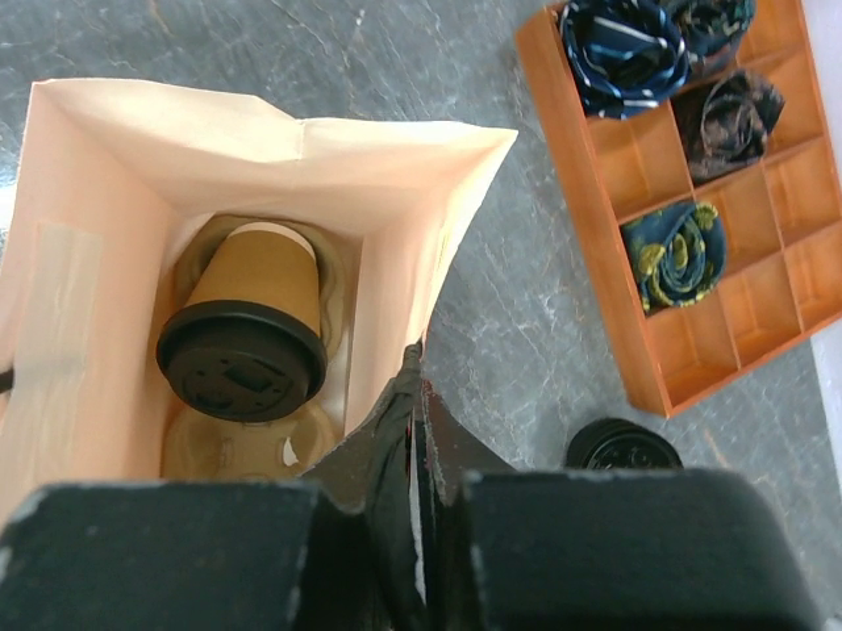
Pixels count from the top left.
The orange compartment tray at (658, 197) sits forty centimetres from the gripper's fingertips.
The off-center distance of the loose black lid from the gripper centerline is eighteen centimetres right.
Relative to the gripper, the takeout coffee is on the left.
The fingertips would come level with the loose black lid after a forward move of twelve centimetres.
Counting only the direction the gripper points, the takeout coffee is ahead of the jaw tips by five centimetres.
